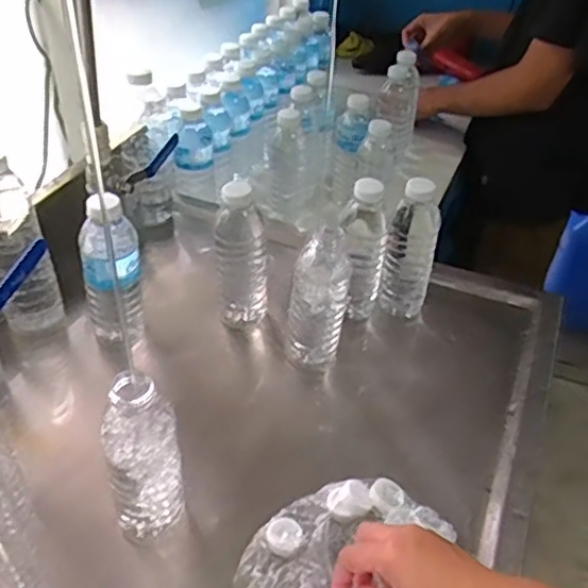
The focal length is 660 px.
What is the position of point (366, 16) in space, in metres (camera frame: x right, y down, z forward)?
(0.177, -0.679, 1.622)

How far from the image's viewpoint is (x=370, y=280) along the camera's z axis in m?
0.772

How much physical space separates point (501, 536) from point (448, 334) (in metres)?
0.261

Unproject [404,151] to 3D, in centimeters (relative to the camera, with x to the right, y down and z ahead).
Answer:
(20.1, -25.8, 119.6)

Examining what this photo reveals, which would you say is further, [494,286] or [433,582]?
[494,286]

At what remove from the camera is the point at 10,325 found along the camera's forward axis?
75.9 cm

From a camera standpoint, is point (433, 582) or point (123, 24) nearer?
point (433, 582)

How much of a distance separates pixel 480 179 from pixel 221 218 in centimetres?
62.1

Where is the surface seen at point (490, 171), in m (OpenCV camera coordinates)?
(0.340, -0.211, 1.134)

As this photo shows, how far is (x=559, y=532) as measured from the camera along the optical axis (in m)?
1.596

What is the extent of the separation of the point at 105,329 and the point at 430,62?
103.0cm

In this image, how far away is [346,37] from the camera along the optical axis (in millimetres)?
1545

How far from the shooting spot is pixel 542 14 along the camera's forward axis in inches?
43.53

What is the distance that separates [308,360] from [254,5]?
3.083 ft

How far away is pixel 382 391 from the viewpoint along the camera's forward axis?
0.724m

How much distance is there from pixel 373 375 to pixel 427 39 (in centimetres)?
87.7

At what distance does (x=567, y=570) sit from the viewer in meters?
1.585

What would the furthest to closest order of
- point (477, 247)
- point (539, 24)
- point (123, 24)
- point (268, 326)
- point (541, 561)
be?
point (541, 561)
point (477, 247)
point (539, 24)
point (123, 24)
point (268, 326)

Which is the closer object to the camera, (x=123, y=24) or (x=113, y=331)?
(x=113, y=331)

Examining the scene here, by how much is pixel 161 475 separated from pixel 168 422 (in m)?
0.048

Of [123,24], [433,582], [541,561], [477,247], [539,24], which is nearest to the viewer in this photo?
[433,582]

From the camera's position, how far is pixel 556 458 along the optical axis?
5.668 ft

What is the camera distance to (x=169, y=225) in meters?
0.948
